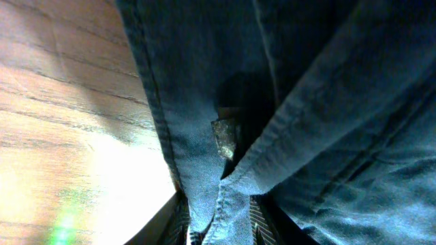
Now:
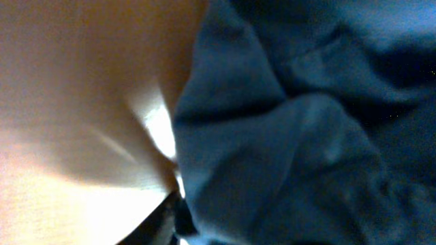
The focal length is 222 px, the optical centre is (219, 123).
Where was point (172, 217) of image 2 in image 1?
on the gripper
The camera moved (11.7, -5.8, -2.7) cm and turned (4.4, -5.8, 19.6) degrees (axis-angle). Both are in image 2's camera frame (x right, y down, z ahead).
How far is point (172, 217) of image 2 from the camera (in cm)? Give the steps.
In image 1: it moves with the camera, so can't triangulate
Estimated depth ≈ 7.2 cm
